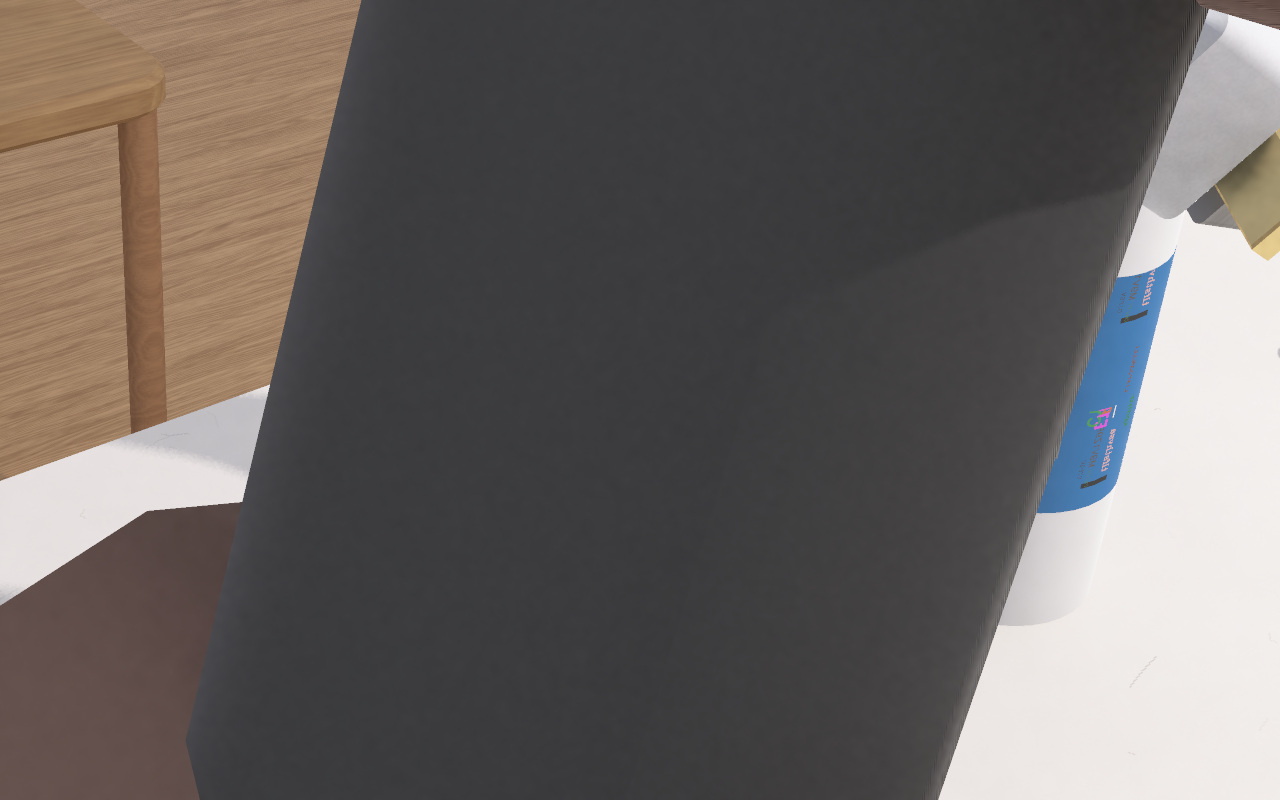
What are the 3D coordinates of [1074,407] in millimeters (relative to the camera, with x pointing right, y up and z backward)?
(117, -2, -590)

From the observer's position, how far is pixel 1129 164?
0.186 m

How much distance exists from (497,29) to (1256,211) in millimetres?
255

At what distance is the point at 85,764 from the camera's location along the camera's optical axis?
21.1 cm

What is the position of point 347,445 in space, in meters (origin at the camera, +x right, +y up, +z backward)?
(-0.025, -0.004, -0.187)

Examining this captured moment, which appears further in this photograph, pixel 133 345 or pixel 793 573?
pixel 133 345

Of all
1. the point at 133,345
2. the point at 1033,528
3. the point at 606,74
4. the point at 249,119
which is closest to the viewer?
the point at 606,74

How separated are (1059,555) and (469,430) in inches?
18.10

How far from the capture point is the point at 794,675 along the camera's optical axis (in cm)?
18.5

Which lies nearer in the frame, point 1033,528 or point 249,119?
point 1033,528

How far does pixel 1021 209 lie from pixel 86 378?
1956 millimetres

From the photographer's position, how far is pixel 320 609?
19.1 centimetres

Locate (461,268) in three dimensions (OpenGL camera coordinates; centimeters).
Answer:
(-1.5, 1.1, -17.9)

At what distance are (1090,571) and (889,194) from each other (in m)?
0.481

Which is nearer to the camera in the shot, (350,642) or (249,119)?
(350,642)

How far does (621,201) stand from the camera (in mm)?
172

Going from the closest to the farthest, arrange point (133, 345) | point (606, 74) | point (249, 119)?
point (606, 74) < point (133, 345) < point (249, 119)

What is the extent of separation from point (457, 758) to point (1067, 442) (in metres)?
0.432

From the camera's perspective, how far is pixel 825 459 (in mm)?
179

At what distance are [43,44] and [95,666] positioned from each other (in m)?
1.444

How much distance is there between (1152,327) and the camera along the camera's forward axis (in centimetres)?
59.2

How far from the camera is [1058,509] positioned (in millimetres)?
608

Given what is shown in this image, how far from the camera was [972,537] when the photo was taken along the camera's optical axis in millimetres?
191
